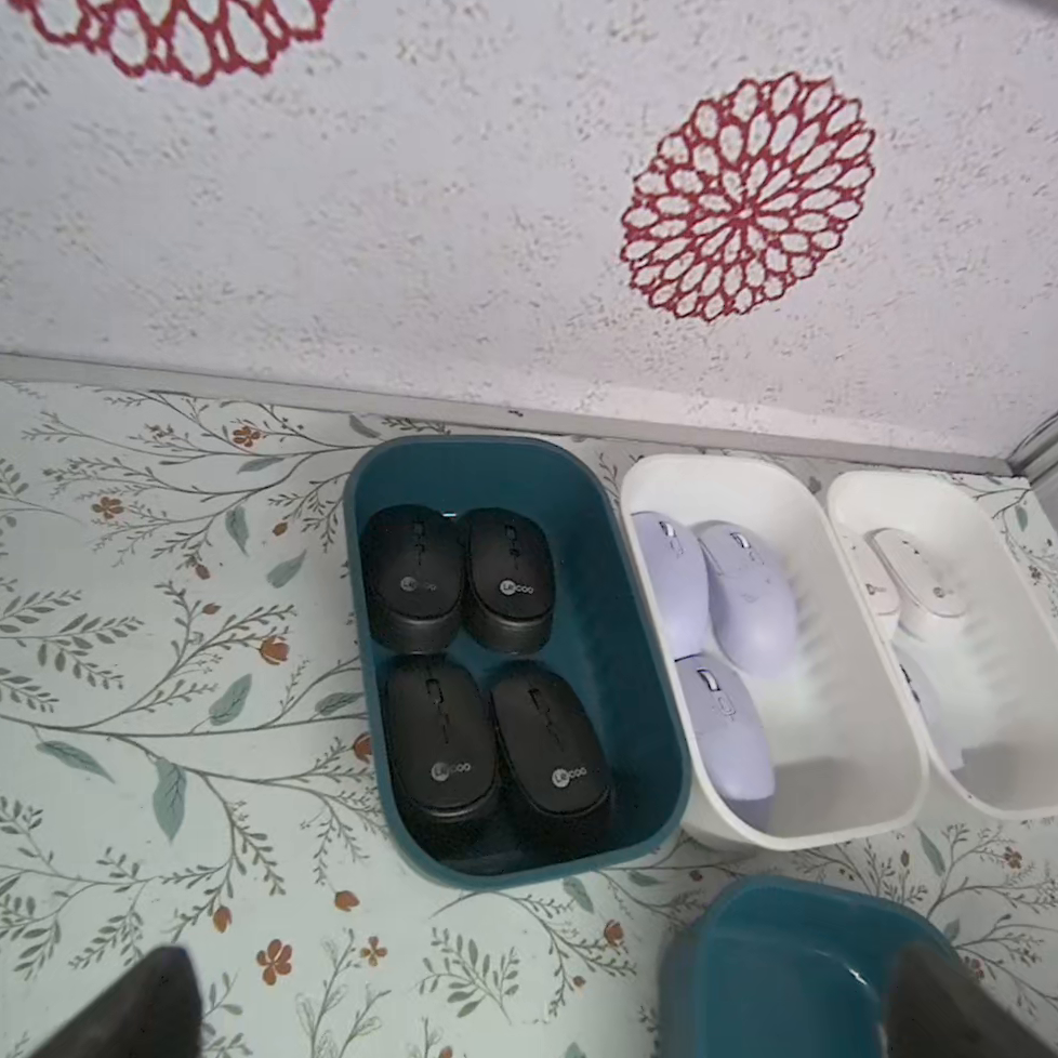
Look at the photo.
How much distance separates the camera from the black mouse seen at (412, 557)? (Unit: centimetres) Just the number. 43.8
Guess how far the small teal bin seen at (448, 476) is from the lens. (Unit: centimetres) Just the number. 45.9
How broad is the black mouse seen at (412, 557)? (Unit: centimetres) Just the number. 6.0
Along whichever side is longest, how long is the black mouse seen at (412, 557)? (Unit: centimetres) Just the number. 9.1
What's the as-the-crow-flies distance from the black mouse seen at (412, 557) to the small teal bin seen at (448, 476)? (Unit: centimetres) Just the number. 5.6
